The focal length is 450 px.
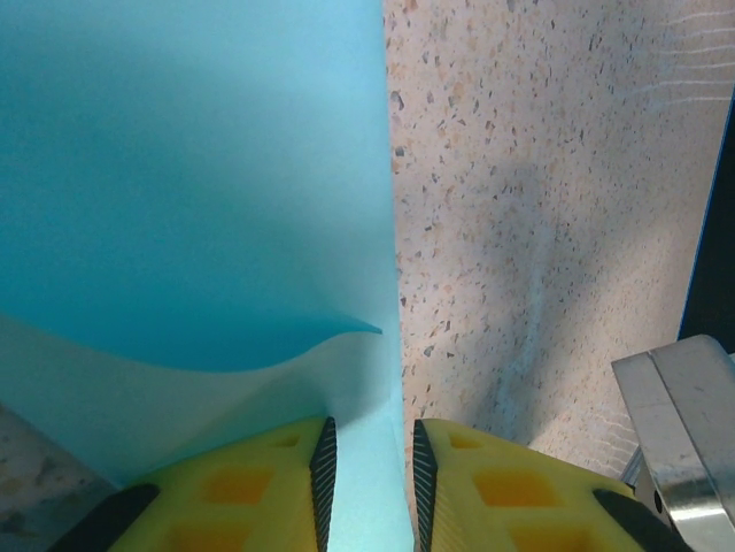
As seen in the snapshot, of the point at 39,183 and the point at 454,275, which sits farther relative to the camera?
the point at 454,275

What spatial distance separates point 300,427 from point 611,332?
9.87 inches

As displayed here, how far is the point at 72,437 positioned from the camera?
0.061 metres

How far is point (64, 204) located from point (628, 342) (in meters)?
0.348

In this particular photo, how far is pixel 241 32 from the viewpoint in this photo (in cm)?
6.7

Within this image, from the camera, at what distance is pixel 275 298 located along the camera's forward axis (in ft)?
0.264

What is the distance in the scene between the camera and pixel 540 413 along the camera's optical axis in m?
0.205

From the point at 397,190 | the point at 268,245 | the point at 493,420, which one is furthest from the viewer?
the point at 493,420

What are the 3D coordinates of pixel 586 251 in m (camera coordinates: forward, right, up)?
(0.205, 0.101, 0.011)

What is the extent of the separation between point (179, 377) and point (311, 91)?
0.053 metres

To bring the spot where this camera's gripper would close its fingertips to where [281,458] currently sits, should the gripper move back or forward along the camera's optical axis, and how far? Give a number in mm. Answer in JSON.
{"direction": "back", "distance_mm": 22}

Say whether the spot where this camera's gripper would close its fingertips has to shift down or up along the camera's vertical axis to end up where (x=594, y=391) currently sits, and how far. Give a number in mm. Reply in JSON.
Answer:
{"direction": "down", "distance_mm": 37}

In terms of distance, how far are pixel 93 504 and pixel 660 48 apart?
11.46 inches

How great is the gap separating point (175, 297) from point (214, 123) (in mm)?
27

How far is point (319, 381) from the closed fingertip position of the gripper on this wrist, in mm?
17

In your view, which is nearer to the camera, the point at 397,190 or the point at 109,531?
the point at 109,531

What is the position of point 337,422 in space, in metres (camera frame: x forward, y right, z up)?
(0.100, -0.007, -0.033)

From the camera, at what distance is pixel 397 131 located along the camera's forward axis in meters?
0.096

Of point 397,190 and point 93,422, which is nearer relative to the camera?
point 93,422

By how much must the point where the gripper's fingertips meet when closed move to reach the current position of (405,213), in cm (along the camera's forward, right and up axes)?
(1.1, 0.8, 4.9)

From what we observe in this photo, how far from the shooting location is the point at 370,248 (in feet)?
0.319

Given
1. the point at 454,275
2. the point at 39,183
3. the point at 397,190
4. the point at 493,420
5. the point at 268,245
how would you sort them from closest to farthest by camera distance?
the point at 39,183
the point at 268,245
the point at 397,190
the point at 454,275
the point at 493,420

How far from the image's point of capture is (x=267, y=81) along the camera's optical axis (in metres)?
0.071

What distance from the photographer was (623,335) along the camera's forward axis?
0.299 meters

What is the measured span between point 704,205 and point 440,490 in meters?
0.524

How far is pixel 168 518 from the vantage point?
0.185 ft

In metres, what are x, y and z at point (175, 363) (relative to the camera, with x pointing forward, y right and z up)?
(0.069, -0.030, -0.014)
